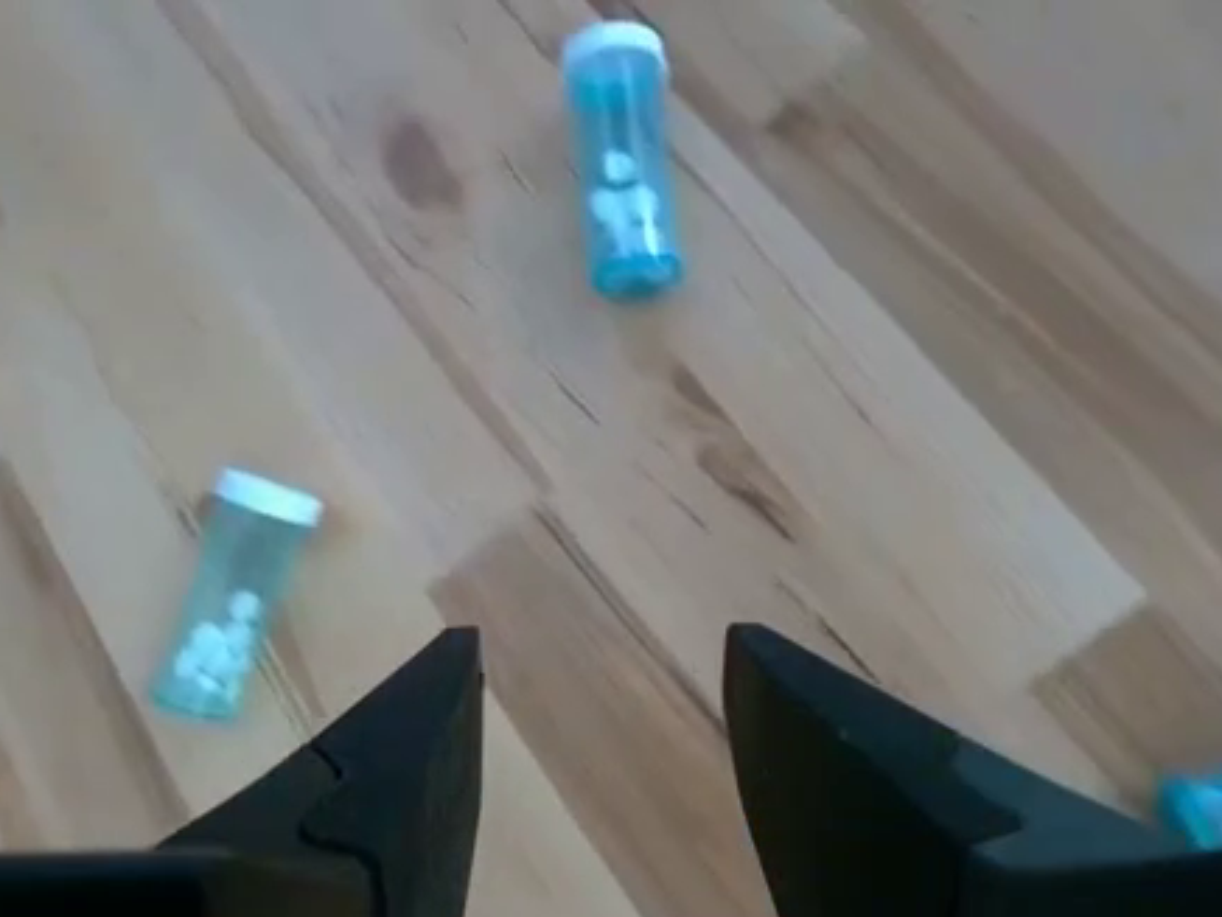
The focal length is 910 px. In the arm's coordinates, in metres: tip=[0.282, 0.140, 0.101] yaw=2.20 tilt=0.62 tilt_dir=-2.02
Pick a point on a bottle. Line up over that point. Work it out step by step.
Bottle: at (615, 60)
Spot straight below the gripper: (727, 664)
Offset right in the image ≈ -0.019 m
Offset up in the image ≈ 0.146 m
Image right, in the arm's axes = (cos(yaw), sin(yaw)) = (cos(2.20), sin(2.20)) = (-0.589, 0.808)
Image up, in the arm's axes = (-sin(yaw), cos(yaw)) = (-0.808, -0.589)
Move = offset right × image right + offset up × image up = -0.019 × (-0.589, 0.808) + 0.146 × (-0.808, -0.589) = (-0.107, -0.101) m
New position = tip + move = (0.282, 0.140) + (-0.107, -0.101) = (0.175, 0.039) m
Distance to move = √((-0.107)² + (-0.101)²) = 0.147 m
Lined up before the move (within 0.02 m)? 0.147 ≥ 0.02, so no
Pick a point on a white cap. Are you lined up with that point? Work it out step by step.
White cap: at (253, 492)
Spot straight below the gripper: (727, 664)
Offset right in the image ≈ -0.111 m
Offset up in the image ≈ 0.043 m
Image right, in the arm's axes = (cos(yaw), sin(yaw)) = (cos(2.20), sin(2.20)) = (-0.589, 0.808)
Image up, in the arm's axes = (-sin(yaw), cos(yaw)) = (-0.808, -0.589)
Move = offset right × image right + offset up × image up = -0.111 × (-0.589, 0.808) + 0.043 × (-0.808, -0.589) = (0.031, -0.115) m
New position = tip + move = (0.282, 0.140) + (0.031, -0.115) = (0.313, 0.025) m
Distance to move = √(0.031² + (-0.115)²) = 0.119 m
Lined up (within 0.02 m)? 0.119 ≥ 0.02, so no
